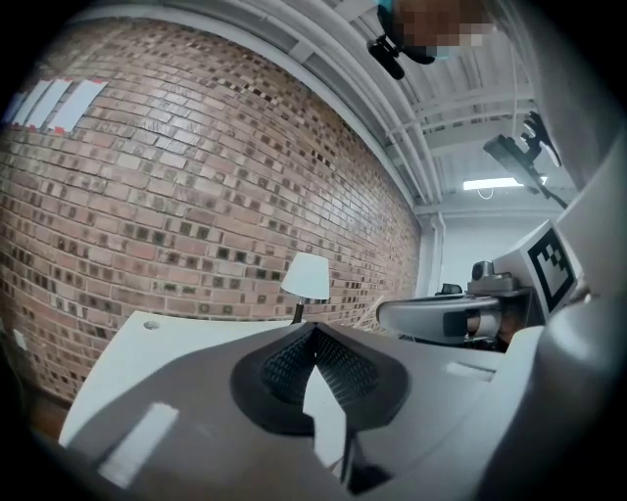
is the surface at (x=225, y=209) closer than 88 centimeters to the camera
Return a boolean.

True

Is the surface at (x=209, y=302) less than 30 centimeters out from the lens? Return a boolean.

False

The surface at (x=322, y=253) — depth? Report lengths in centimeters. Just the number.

91.8

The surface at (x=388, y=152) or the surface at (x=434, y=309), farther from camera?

surface at (x=388, y=152)

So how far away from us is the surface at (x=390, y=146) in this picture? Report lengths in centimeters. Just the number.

175.7

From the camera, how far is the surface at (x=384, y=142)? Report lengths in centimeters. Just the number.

172.4

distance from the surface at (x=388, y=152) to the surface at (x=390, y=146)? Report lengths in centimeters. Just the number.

11.6

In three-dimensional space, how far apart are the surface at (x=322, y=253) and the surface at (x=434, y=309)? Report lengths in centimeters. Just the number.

83.0

